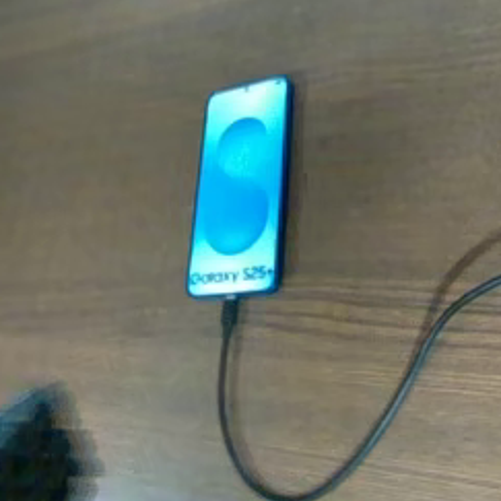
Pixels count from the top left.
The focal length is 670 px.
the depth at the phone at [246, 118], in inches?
19.4
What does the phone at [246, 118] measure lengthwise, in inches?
6.1
